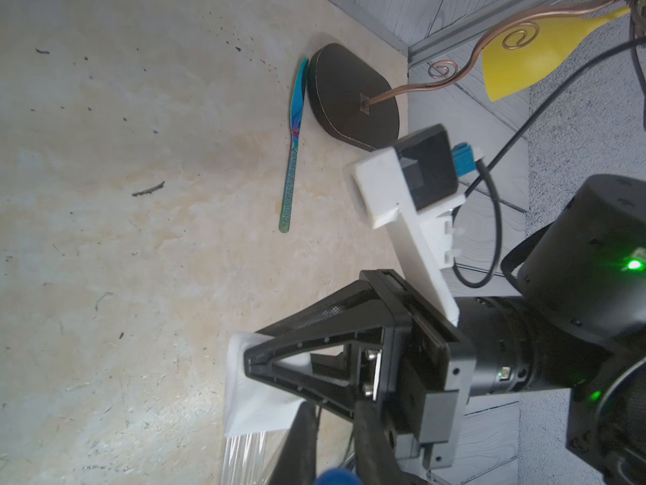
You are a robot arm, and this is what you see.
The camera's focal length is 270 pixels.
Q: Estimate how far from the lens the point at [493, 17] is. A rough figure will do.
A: ~502 millimeters.
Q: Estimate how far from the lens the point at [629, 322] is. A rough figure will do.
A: ~107 millimeters.
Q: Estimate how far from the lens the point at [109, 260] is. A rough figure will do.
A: ~233 millimeters.
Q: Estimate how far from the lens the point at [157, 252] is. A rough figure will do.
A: ~257 millimeters.
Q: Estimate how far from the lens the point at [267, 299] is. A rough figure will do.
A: ~346 millimeters.
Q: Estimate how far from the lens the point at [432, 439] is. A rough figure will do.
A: ~104 millimeters.
